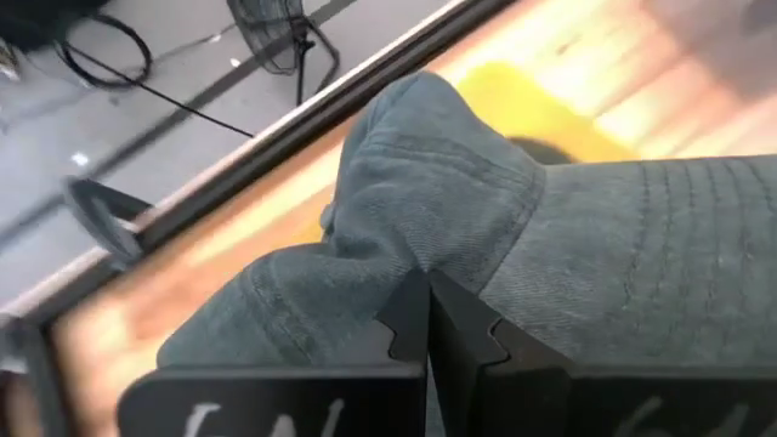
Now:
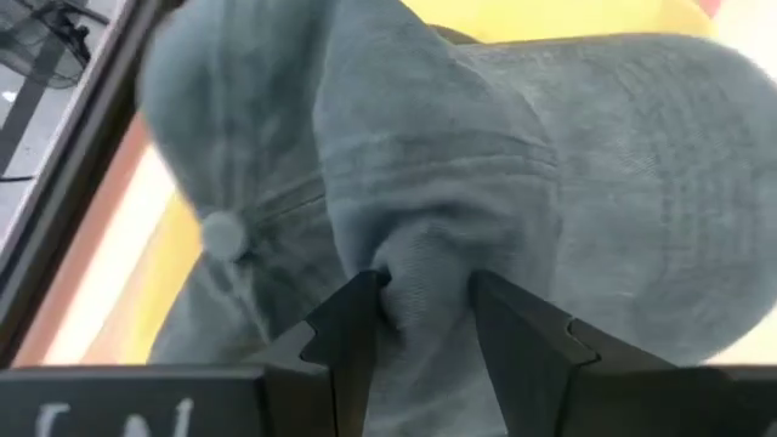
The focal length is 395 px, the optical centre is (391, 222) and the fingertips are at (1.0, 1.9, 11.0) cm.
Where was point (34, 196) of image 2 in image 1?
[257, 148]
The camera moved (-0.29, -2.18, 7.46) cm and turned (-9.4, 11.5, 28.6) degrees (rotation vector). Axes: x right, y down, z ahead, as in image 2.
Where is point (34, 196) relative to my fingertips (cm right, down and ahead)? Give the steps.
Same point in image 1: (257, 148)
Lens distortion: small
With the camera's turn undone = (257, 148) rotated by (9.4, -11.5, -28.6) degrees = (118, 176)
Parallax in x = 118 - 34 = 84 px
Pixels from centre = 118 - 391 = -273 px
Depth = (focal length × move right - pixels from centre × move ahead) / parallax = (395 × (-0.29) - (-273) × 7.46) / 84 = (-114.55 - (-2036.58)) / 84 = 1922.03 / 84 = 22.9 cm
Right of the camera ≈ -21.0 cm
Down from the camera ≈ -1.6 cm
From the fingertips = (right, down, depth) - fingertips = (-21.0, -1.6, 22.9) - (1.0, 1.9, 11.0) = (-22.0, -3.5, 11.9) cm
Between the fingers? no
